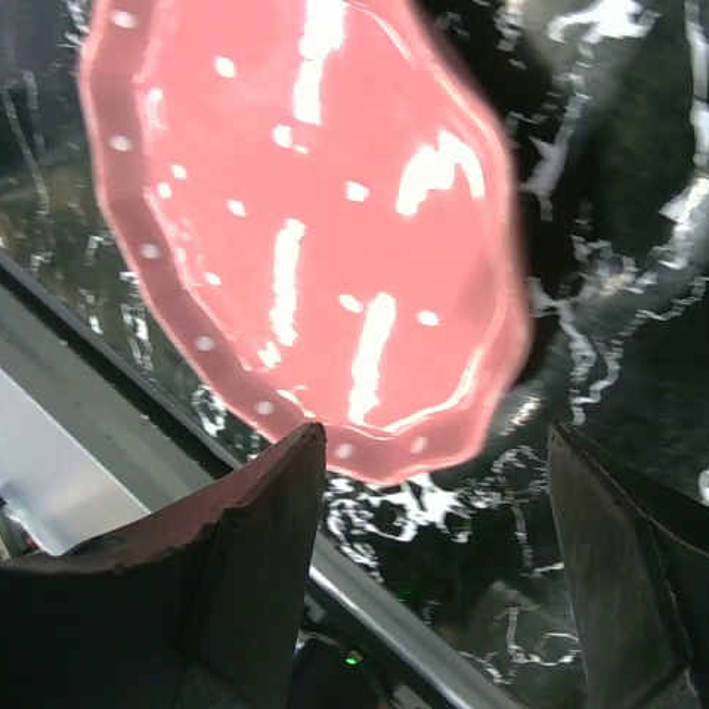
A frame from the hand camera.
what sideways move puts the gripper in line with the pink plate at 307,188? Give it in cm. 4.3 to the left
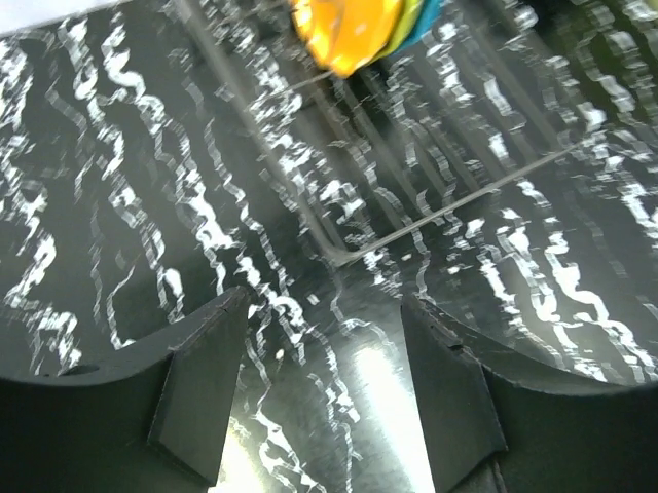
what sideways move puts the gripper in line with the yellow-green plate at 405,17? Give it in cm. 6.5 to the right
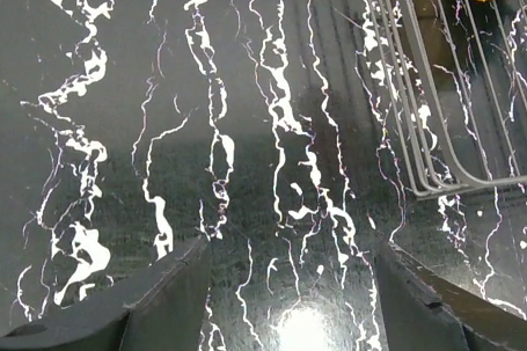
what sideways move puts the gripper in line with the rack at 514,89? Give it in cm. 21.1 to the right
